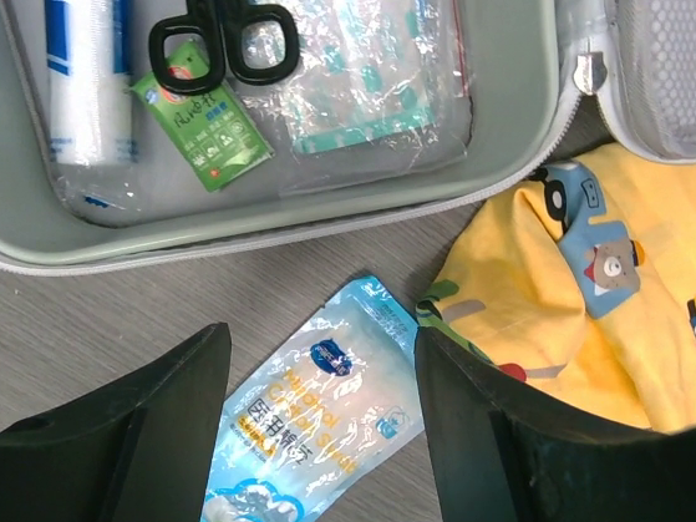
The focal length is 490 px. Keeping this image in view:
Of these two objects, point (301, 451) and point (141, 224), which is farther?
point (301, 451)

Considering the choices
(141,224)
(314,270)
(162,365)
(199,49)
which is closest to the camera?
(162,365)

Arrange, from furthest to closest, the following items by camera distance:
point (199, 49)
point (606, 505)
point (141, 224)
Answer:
point (141, 224) → point (199, 49) → point (606, 505)

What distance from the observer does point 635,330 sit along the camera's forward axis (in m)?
0.248

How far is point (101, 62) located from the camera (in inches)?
7.64

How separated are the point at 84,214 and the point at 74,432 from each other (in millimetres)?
202

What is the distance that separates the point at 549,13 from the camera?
0.168 metres

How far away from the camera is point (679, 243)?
0.877ft

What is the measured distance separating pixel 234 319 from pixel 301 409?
6.1 cm

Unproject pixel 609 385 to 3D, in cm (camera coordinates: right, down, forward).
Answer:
(14.0, 6.7, 26.4)

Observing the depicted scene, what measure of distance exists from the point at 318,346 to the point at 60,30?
0.183 meters

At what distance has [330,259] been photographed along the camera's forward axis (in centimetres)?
26.0

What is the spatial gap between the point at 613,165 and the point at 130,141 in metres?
0.237

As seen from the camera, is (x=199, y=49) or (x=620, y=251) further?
(x=620, y=251)

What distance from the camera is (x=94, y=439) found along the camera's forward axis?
0.209 ft

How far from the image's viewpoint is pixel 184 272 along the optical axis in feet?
0.823

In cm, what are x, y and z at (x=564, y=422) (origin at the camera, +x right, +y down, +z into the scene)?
(3.3, 2.5, 7.5)

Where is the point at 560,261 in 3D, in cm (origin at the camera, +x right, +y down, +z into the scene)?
(10.2, 0.0, 23.7)

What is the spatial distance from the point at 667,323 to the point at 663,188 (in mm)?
70

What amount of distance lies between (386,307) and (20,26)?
22.1 cm

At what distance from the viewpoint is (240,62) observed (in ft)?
0.672

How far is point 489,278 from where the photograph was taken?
0.243 meters

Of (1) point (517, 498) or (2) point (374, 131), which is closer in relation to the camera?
(1) point (517, 498)
